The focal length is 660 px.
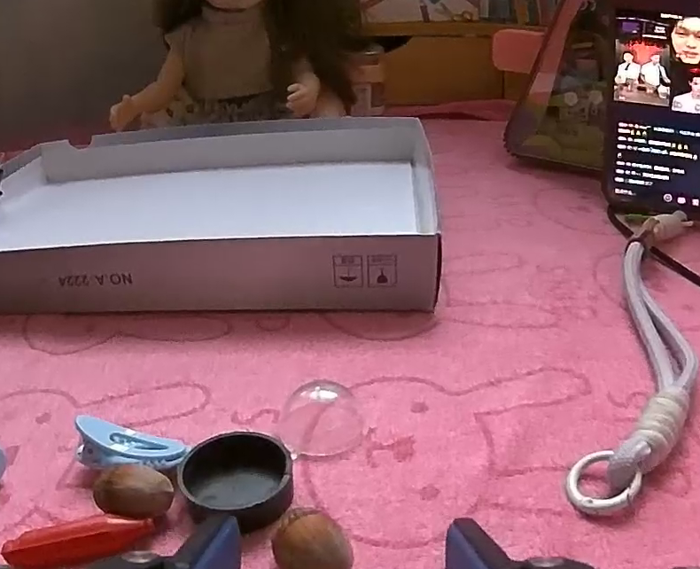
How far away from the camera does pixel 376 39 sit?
0.62 meters

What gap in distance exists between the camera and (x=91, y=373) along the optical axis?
252 mm

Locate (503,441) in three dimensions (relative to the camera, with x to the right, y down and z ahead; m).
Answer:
(0.050, 0.050, 0.207)

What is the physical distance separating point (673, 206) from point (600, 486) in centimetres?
25.2

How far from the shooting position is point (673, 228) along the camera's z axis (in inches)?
13.55

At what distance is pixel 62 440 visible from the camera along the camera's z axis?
21.5 cm

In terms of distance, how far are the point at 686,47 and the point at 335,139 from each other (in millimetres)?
254

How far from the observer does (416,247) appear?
0.888 ft

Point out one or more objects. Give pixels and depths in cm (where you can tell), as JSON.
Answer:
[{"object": "clear dome", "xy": [322, 417]}, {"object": "black cup", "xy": [237, 481], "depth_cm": 19.1}, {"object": "blue clip", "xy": [127, 444], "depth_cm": 19.5}, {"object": "nut", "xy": [313, 546], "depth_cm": 15.4}]

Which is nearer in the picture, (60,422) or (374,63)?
(60,422)

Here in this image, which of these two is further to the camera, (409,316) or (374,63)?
(374,63)

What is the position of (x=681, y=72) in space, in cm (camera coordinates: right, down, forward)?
(20.4, -13.7, 36.0)

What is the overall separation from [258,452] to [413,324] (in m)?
0.10

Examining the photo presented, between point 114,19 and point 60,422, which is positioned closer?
point 60,422

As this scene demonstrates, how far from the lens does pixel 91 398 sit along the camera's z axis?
9.32 inches

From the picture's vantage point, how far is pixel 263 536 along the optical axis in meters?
0.17

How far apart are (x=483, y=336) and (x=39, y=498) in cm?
17.9

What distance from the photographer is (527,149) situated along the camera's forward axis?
47.0 cm
